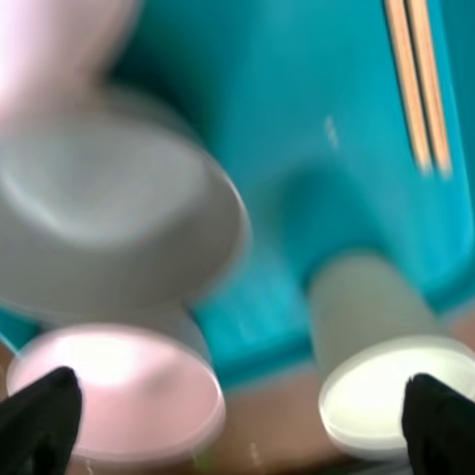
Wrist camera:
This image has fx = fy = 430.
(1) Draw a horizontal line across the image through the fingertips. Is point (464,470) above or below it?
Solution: In the image, point (464,470) is below the fingertips.
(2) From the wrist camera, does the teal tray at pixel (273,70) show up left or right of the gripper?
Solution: Pretty sure it's right.
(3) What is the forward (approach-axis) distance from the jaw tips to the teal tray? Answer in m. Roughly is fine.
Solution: 0.14 meters along the approach axis.
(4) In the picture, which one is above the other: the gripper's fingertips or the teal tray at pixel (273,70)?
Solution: The teal tray at pixel (273,70) appears above the gripper's fingertips in the picture.
